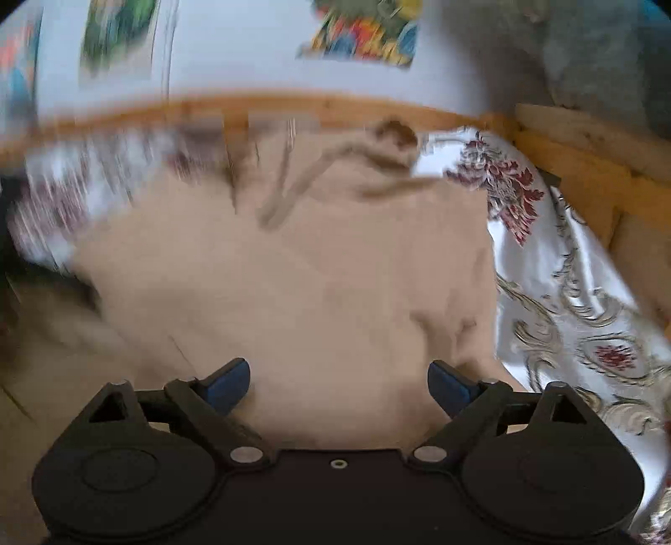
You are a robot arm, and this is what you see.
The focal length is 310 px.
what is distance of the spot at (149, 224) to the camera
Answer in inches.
14.5 in
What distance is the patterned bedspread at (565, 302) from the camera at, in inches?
10.9 in
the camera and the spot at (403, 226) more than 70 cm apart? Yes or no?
no
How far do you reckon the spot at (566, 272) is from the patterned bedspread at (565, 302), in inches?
2.1 in
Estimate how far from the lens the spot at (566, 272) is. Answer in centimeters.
30.7 cm
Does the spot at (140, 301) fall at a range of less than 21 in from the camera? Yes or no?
yes
